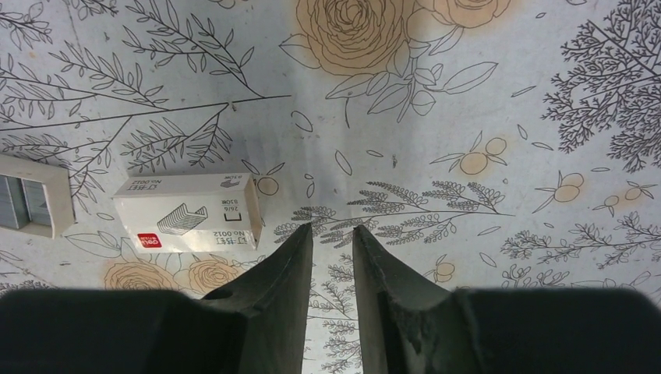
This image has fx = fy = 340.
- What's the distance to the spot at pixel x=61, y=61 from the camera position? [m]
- 0.123 meters
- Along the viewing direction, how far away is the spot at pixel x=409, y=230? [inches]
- 6.4 inches
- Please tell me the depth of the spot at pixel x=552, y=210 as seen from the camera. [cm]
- 15.6 centimeters
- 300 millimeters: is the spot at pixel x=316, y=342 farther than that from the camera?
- no
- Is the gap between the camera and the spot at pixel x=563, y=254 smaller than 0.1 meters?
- no
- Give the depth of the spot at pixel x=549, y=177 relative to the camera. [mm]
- 147 millimeters
